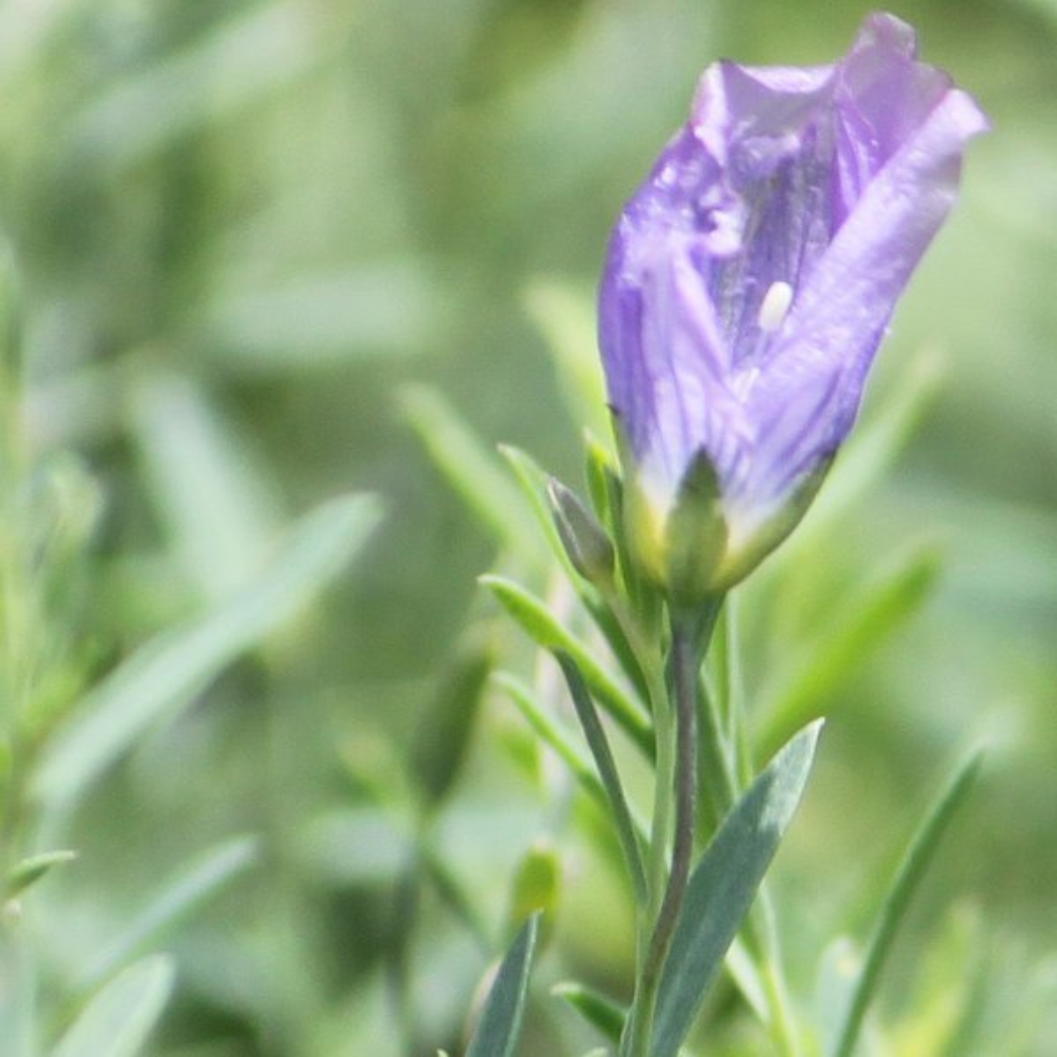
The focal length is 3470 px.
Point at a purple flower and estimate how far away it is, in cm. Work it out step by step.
Position in the image: (768, 289)
Opposite edges: (652, 575), (879, 14)
Apparent size = sqrt((879 - 652)^2 + (575 - 14)^2) = 605 px
Real size ≈ 2.6 cm
Depth = focal length * real size / apparent size = 3470 * 2.6 / 605 = 14.9 cm
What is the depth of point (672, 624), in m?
0.151
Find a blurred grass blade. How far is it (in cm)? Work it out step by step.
Position in the image: (196, 654)
Opposite edges: (34, 795), (376, 502)
Apparent size = sqrt((376 - 34)^2 + (795 - 502)^2) = 450 px
Real size ≈ 2.4 cm
Depth = focal length * real size / apparent size = 3470 * 2.4 / 450 = 18.5 cm
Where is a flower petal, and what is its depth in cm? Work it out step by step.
Position in the image: (864, 282)
Opposite edges: (765, 462), (962, 92)
Apparent size = sqrt((962 - 765)^2 + (462 - 92)^2) = 419 px
Real size ≈ 1.8 cm
Depth = focal length * real size / apparent size = 3470 * 1.8 / 419 = 14.9 cm
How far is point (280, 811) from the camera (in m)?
0.246
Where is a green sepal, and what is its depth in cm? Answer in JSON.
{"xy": [696, 532], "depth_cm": 15.0}
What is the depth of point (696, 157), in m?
0.156
